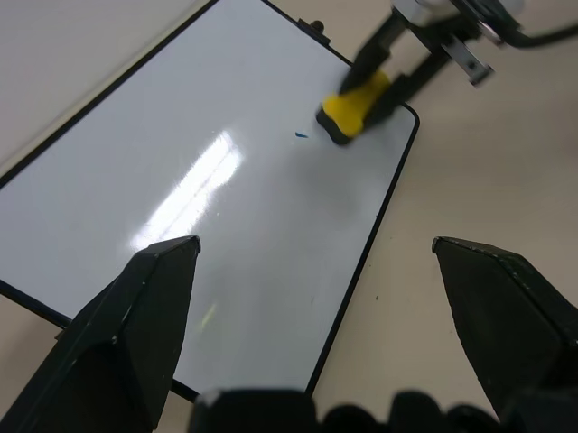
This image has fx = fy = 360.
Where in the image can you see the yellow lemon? not visible
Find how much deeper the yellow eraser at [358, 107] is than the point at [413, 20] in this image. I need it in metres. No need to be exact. ~0.06 meters
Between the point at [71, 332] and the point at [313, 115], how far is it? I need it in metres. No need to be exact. ~0.25 meters
